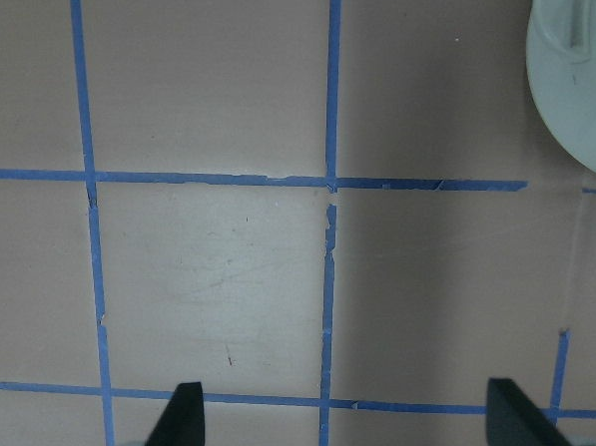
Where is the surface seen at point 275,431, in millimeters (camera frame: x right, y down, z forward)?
(-25, 229, 507)

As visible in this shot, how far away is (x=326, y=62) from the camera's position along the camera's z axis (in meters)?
0.420

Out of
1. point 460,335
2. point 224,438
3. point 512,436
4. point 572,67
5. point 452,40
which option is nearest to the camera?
point 512,436

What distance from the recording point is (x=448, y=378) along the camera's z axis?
47.8 centimetres

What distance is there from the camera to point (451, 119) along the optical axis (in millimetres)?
423

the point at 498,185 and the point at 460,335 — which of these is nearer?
the point at 498,185

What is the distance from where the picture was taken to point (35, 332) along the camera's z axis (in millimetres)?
502

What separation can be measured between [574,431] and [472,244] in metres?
0.237

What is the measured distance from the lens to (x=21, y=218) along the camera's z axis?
0.475m

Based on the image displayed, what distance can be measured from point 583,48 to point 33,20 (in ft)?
1.514

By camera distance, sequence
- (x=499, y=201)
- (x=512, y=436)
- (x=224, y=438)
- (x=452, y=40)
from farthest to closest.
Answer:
1. (x=224, y=438)
2. (x=499, y=201)
3. (x=452, y=40)
4. (x=512, y=436)

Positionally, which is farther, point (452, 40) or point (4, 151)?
point (4, 151)

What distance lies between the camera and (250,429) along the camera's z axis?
20.01 inches

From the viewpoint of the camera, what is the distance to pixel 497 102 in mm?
417

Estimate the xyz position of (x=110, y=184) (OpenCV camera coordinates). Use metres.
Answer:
(-0.185, -0.039, 0.460)

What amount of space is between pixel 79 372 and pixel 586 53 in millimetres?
553

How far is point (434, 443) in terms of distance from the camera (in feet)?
1.626

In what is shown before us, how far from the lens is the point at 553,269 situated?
17.55 inches

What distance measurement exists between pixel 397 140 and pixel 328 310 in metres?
0.183

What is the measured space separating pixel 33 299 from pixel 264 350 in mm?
250

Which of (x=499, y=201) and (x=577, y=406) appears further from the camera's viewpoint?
(x=577, y=406)

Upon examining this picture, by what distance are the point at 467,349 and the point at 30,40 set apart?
52.2cm

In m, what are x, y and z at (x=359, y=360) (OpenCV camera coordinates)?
(0.065, 0.144, 0.481)
